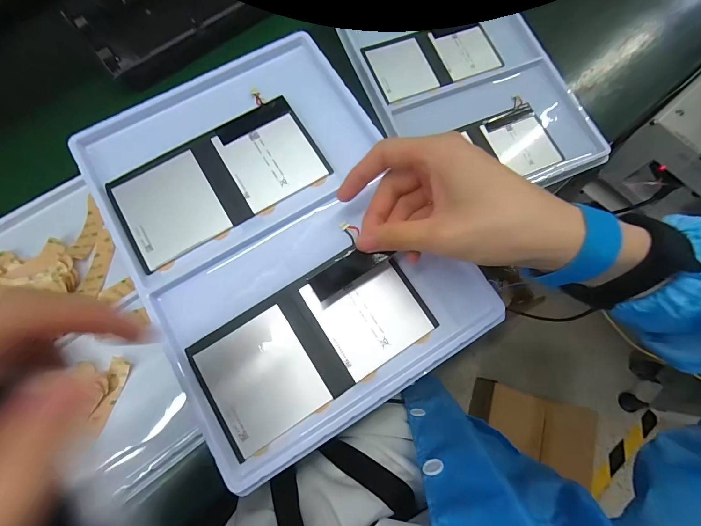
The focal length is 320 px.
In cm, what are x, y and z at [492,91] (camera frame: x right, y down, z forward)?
(19.0, -23.1, 42.9)

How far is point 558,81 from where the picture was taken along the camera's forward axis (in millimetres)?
430

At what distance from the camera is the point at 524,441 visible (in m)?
0.828

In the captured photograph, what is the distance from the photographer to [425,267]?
262 millimetres

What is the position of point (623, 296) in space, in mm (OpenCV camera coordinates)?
(169, 21, 198)

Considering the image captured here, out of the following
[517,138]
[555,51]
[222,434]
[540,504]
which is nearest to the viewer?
[222,434]

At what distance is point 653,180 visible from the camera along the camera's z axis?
0.580 m

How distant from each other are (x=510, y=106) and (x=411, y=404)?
1.383 feet

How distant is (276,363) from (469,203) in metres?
0.176

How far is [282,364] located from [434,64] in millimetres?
429

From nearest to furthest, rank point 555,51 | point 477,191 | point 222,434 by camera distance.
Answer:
1. point 477,191
2. point 222,434
3. point 555,51

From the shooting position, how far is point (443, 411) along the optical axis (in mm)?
401

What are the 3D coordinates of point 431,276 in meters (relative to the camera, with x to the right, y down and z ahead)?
(0.066, 0.011, 0.260)

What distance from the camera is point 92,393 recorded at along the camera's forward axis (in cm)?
31.5

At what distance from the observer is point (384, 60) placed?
0.429 m

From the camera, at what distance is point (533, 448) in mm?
822

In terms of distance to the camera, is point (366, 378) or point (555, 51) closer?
point (366, 378)

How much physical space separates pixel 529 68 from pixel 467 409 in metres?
0.925

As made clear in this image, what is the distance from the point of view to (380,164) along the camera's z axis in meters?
0.226

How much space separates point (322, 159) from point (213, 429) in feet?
0.755

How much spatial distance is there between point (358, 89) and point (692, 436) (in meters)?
0.475

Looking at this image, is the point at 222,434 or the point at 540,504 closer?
the point at 222,434
